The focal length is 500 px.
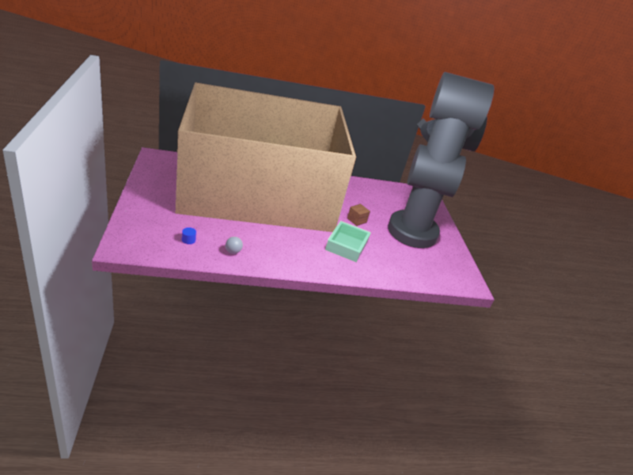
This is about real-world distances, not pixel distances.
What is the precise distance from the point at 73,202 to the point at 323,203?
1.996ft

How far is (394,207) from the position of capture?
144.3cm

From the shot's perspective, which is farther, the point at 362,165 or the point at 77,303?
the point at 362,165

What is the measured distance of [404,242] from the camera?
1.288m

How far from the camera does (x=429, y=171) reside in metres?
1.186

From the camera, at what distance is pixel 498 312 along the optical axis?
7.711ft

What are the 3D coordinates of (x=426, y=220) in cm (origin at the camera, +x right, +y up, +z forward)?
(28.1, 4.4, 127.4)

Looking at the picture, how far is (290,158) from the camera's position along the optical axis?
114.0 centimetres

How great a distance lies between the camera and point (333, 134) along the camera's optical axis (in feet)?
4.663

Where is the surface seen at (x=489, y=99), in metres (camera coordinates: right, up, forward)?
(0.383, 0.306, 1.098)

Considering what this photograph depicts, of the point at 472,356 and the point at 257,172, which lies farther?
the point at 472,356

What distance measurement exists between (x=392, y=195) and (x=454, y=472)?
93.8 centimetres

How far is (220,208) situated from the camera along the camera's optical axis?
3.961ft

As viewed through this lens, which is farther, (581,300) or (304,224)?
(581,300)

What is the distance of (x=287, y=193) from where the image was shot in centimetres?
119.6

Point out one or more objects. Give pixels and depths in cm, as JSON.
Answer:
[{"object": "cube", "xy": [358, 214], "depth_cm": 130.1}, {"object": "cylinder", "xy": [189, 235], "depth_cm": 110.9}, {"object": "ball", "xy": [233, 245], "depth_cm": 110.3}, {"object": "tray", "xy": [347, 241], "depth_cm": 125.1}]

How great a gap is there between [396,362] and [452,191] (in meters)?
0.982

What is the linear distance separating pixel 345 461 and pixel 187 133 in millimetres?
1135
